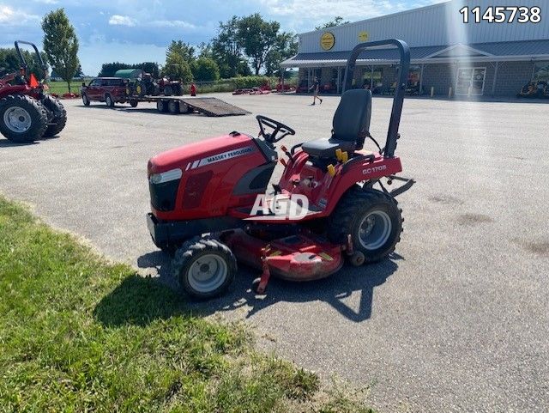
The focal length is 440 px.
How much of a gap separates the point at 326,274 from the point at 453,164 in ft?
19.8

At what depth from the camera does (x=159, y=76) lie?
3653cm

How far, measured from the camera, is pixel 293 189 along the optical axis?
453 cm

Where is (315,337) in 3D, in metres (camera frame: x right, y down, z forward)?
(0.29, 0.94, 3.14)

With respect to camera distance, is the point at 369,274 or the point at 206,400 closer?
the point at 206,400

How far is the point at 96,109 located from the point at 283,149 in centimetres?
2085

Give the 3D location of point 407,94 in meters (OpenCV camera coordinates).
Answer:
(9.94, -8.37, 32.69)

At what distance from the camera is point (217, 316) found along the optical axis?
11.2 feet

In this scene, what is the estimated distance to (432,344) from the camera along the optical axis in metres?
3.05

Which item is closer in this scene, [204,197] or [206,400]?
[206,400]

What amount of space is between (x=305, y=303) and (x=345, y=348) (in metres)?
0.66

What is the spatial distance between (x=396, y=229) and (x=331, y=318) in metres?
1.45

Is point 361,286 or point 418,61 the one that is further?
point 418,61

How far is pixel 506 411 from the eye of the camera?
245cm

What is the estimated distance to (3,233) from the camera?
4973mm

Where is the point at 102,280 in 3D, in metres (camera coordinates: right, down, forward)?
(-1.54, 0.66, 3.92)

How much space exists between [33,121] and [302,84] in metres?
30.9

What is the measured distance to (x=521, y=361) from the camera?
286 cm

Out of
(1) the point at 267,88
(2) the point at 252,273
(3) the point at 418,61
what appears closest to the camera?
(2) the point at 252,273

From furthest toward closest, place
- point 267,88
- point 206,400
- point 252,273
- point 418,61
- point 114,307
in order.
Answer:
point 267,88, point 418,61, point 252,273, point 114,307, point 206,400

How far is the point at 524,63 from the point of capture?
28438 millimetres

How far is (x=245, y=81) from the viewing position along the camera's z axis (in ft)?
158

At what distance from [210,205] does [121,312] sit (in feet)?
3.74
